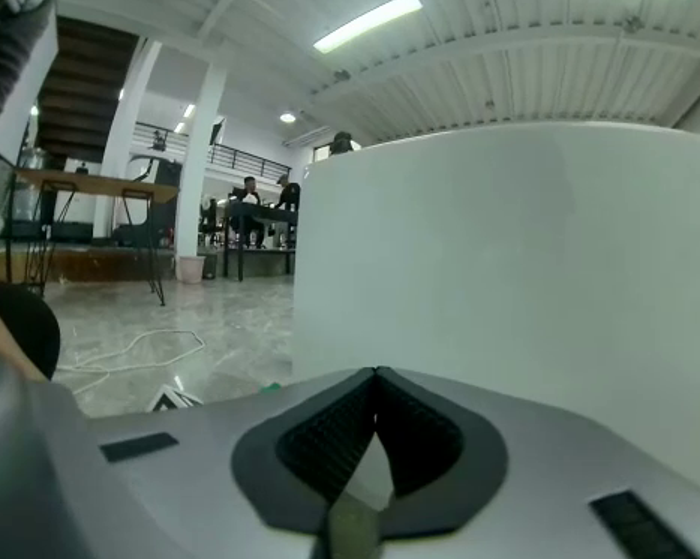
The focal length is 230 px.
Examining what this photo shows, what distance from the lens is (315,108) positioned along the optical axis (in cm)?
318.0

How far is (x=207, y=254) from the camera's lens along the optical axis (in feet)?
8.096

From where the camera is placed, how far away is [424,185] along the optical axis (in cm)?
23.1

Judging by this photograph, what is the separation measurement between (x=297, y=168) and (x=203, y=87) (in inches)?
234.03

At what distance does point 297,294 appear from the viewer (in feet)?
1.288

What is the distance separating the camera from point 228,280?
2477 millimetres

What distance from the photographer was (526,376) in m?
0.182

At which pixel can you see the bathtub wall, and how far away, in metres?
(535, 283), 0.171 metres

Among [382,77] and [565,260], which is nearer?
[565,260]

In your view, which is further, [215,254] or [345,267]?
[215,254]

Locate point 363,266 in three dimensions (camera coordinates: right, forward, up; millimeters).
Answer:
(18, 298, 18)

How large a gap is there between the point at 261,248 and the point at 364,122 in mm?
3119

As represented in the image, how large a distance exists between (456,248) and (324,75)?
3733 mm

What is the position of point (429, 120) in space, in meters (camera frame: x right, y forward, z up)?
(1.410, 3.388, 2.897)

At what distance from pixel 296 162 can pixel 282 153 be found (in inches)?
26.75

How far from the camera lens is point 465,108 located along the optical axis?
2809 millimetres

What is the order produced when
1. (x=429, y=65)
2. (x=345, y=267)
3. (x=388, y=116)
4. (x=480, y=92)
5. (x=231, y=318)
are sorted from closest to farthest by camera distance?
(x=345, y=267) → (x=231, y=318) → (x=429, y=65) → (x=480, y=92) → (x=388, y=116)

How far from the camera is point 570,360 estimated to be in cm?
15.4
